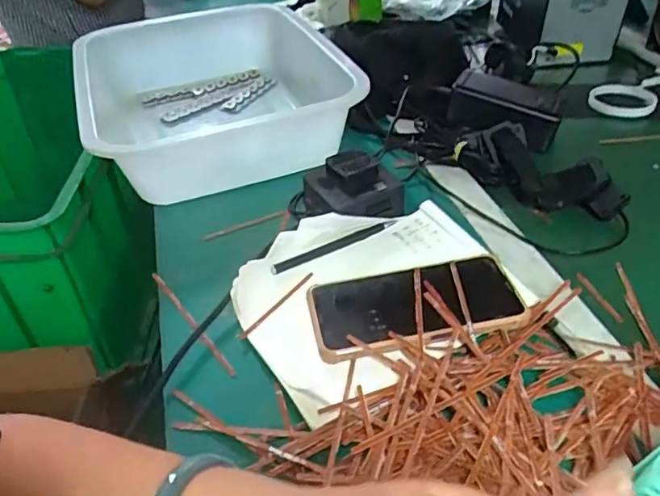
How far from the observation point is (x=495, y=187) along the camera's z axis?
1.975ft

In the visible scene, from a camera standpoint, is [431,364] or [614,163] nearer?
[431,364]

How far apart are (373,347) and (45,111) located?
1134 millimetres

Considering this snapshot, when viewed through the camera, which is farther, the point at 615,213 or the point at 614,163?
the point at 614,163

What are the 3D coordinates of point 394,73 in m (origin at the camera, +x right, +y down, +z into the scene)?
(0.086, -0.235, 0.757)

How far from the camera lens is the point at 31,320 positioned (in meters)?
0.735

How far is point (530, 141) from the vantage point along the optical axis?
2.134 feet

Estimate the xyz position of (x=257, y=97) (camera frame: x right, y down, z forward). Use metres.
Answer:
(-0.103, -0.214, 0.800)

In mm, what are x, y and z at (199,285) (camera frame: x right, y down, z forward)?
(-122, 35, 525)

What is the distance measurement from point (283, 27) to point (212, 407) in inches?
23.63

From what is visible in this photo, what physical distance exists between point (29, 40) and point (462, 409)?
1416 mm

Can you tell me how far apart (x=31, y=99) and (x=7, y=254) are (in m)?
0.695

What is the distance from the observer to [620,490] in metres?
0.155

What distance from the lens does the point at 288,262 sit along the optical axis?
1.618 feet

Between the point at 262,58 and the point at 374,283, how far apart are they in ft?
1.820

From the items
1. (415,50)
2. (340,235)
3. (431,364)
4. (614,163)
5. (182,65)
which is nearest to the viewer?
(431,364)

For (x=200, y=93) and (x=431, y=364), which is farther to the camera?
(x=200, y=93)

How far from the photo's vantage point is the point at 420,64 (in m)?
0.746

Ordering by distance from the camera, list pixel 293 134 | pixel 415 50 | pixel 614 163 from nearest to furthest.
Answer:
pixel 293 134, pixel 614 163, pixel 415 50

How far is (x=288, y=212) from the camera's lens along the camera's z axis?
0.570 m

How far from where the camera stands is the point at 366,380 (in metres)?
0.408

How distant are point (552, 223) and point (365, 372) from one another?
11.17 inches

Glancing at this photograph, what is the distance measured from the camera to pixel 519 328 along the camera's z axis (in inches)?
16.76
